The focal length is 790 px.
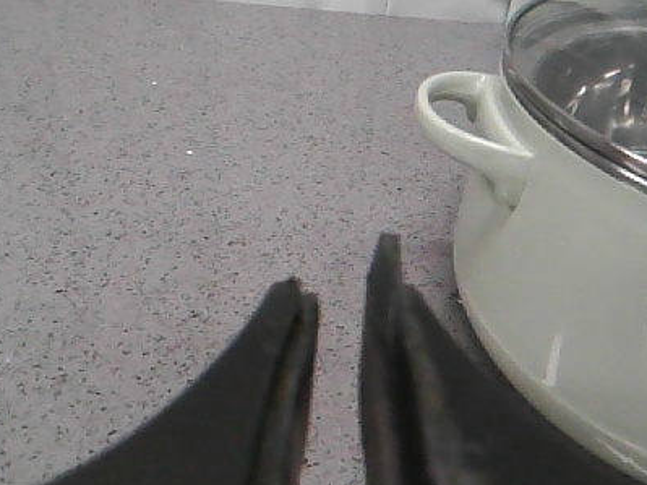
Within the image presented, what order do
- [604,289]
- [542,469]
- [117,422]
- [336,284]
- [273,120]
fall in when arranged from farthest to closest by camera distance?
[273,120], [336,284], [117,422], [604,289], [542,469]

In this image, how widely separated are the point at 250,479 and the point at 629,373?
0.808 feet

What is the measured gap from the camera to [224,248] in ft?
1.440

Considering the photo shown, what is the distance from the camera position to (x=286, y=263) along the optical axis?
432mm

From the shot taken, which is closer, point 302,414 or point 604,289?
point 302,414

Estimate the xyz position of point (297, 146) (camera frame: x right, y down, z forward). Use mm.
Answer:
(-18, -65, 534)

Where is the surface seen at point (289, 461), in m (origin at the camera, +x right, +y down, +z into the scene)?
(-0.004, 0.025, 0.097)

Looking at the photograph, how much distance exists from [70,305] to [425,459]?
0.342 metres

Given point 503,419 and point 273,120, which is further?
point 273,120

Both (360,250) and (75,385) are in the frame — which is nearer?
(75,385)

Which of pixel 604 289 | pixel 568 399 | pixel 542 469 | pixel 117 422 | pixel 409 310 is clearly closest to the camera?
pixel 542 469

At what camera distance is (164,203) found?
1.539 ft

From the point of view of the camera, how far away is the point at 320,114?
22.68 inches

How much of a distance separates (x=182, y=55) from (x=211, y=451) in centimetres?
60.2

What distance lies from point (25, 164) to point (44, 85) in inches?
4.43

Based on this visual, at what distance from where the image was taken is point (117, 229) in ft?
1.463

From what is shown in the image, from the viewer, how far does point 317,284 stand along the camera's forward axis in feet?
1.373

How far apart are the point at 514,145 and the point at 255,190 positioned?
21.7 cm

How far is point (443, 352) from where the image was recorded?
9.5cm

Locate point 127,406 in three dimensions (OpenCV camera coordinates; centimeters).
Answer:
(-8.2, 6.8, 34.7)

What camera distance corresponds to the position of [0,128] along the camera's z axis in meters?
0.528

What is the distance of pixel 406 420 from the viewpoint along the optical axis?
0.091 metres

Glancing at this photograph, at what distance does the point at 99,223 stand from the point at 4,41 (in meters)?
0.274
